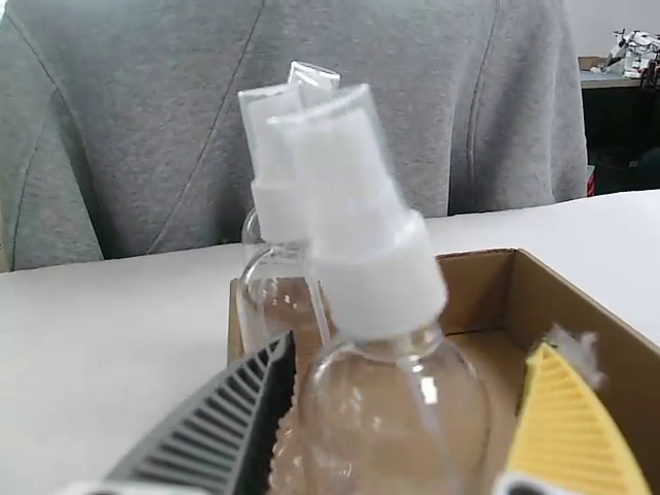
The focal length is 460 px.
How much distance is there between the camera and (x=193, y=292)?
327mm

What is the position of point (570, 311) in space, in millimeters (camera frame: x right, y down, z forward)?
(112, 30, 220)

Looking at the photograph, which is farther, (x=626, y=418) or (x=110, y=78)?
(x=110, y=78)

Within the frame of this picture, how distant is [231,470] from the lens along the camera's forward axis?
0.263ft

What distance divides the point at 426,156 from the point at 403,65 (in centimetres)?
7.9

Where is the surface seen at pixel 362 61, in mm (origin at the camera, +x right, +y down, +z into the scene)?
(25, -149, 372)

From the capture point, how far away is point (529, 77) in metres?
0.431

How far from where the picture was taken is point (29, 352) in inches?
10.87

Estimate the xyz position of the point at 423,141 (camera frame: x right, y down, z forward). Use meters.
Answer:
(0.081, -0.094, 0.409)

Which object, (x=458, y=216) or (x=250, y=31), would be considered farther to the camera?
(x=458, y=216)

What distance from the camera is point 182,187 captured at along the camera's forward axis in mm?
388

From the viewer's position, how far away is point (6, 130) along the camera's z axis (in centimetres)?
34.9

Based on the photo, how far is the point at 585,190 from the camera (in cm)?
50.1

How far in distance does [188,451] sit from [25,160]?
14.17 inches

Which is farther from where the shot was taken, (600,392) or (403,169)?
(403,169)

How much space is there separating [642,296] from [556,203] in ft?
0.691

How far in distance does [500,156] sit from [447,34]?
5.18 inches

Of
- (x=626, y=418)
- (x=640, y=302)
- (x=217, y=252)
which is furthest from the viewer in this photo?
(x=217, y=252)

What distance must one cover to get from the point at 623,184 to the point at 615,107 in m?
0.341

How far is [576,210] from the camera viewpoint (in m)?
0.437

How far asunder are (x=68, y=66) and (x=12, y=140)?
72mm

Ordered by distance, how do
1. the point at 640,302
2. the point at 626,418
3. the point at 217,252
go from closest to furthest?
the point at 626,418 → the point at 640,302 → the point at 217,252

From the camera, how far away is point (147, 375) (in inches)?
9.86
